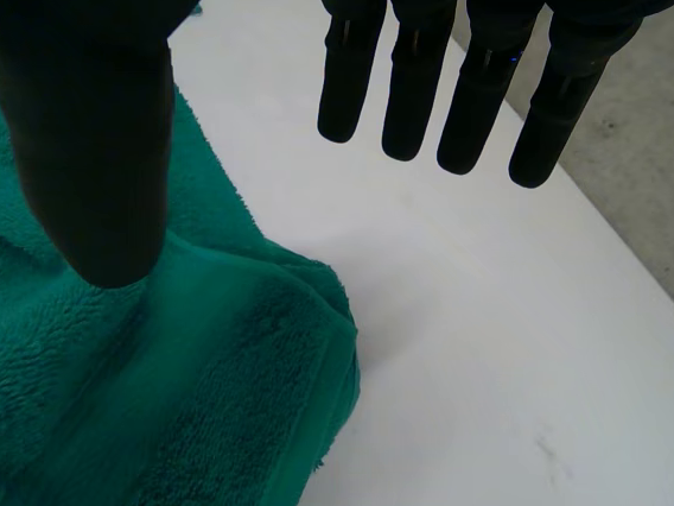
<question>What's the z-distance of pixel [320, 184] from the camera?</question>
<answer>35.8 cm</answer>
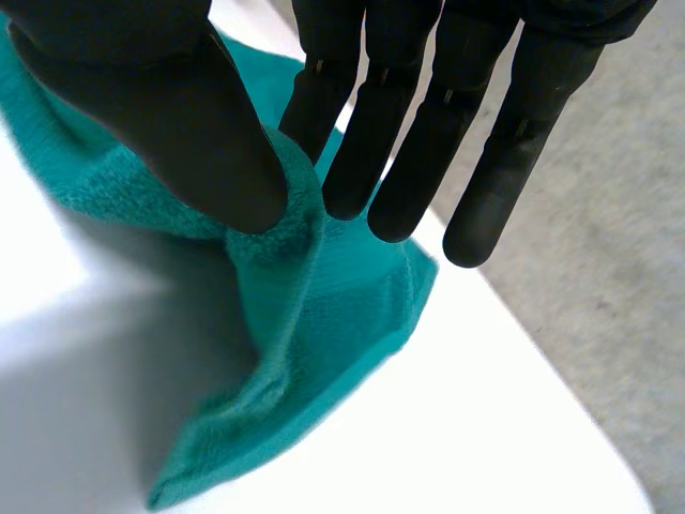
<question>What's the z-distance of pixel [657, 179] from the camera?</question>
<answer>52.7 cm</answer>
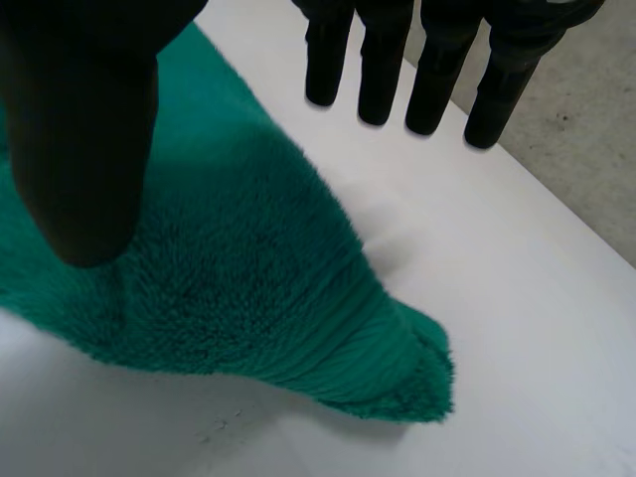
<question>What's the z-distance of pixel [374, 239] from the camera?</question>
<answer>23.3 cm</answer>
